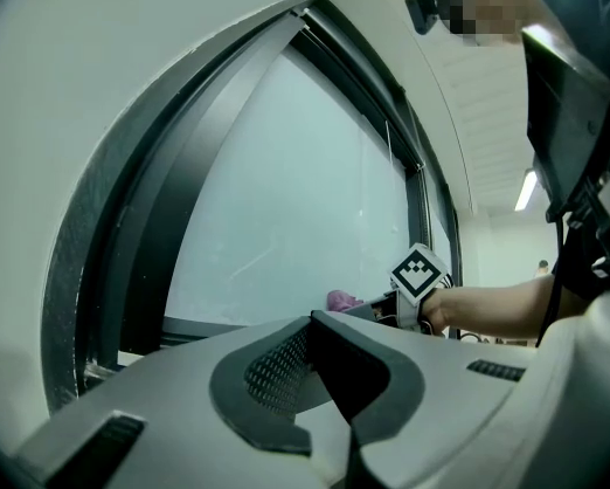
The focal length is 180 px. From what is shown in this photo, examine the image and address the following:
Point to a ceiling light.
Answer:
(527, 190)

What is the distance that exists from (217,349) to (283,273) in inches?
8.91

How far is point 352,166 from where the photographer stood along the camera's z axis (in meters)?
0.469

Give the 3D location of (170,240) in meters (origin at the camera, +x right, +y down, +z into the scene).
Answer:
(-0.121, -0.002, 0.137)

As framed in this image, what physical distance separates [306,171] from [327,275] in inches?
8.78

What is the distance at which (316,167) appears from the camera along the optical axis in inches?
14.52

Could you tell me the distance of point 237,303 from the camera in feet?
0.786

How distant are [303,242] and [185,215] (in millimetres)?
214

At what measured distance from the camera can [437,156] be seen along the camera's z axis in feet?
5.238

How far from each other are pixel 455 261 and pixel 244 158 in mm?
2117

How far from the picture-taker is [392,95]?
1120mm

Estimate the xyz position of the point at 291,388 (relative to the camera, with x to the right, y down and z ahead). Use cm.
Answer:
(-0.8, 8.3, 8.6)

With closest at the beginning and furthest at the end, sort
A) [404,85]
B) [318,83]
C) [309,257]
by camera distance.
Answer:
[309,257]
[318,83]
[404,85]

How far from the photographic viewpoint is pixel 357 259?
1.453ft

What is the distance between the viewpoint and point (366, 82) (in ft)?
1.456

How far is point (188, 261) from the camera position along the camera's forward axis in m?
0.201

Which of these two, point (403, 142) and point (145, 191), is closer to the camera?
point (145, 191)

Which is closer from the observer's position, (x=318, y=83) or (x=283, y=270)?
(x=283, y=270)
